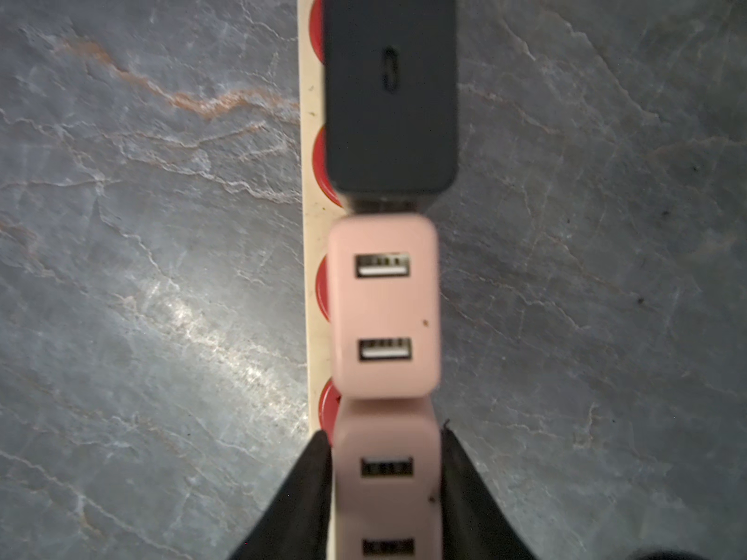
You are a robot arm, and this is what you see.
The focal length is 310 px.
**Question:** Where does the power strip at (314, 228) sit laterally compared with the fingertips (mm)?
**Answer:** 27 left

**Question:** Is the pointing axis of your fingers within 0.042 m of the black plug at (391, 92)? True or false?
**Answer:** false

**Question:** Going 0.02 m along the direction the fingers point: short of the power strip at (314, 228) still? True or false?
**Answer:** true

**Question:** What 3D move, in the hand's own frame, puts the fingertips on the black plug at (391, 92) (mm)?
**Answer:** 2 right, then 90 up, then 15 forward

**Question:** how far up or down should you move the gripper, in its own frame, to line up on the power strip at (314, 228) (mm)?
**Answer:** 46 up

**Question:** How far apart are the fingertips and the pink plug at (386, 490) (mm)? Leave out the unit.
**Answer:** 20

